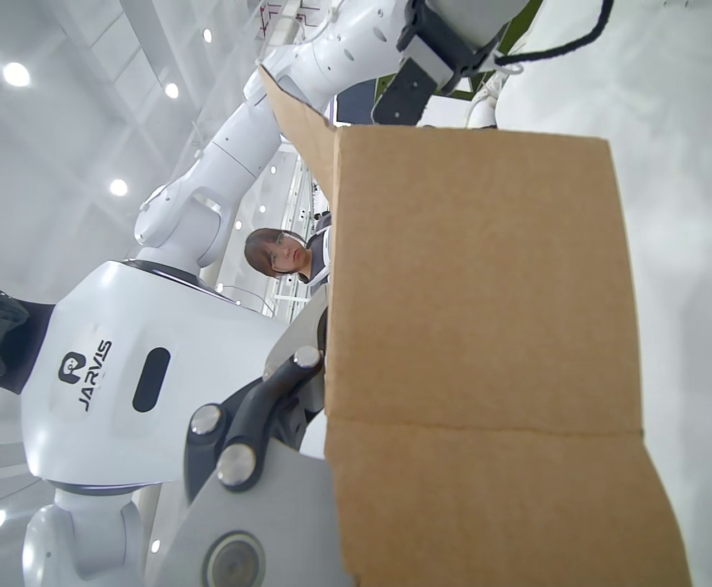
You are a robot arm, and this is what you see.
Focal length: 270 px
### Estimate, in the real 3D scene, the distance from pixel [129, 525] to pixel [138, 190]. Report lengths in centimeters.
I'd say 471.5 centimeters.

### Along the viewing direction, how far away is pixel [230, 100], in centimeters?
Maybe 490.1 centimeters.

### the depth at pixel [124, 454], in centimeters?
About 26.0 centimeters.

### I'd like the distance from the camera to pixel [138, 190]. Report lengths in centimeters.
375.6 centimeters from the camera.

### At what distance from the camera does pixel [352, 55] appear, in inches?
About 11.9 inches from the camera.

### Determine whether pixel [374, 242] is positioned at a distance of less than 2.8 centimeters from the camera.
Nope

